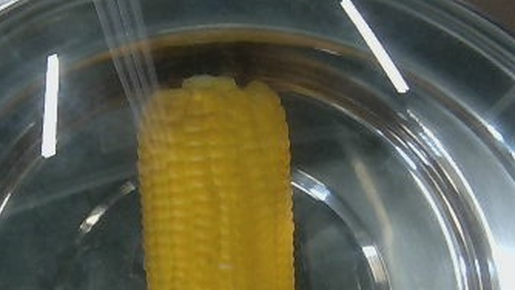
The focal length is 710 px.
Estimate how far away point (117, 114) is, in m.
0.236
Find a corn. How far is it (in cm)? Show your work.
Position in the image: (213, 134)
Edges: (143, 211), (290, 200)
Span in pixels = √((290 − 143)² + (211 − 200)²) = 147 px
Real span ≈ 4.8 cm
Depth = focal length × real span / span in pixels = 710 × 4.8 / 147 = 23.2 cm
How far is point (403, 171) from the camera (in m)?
0.263
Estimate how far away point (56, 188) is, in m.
0.261
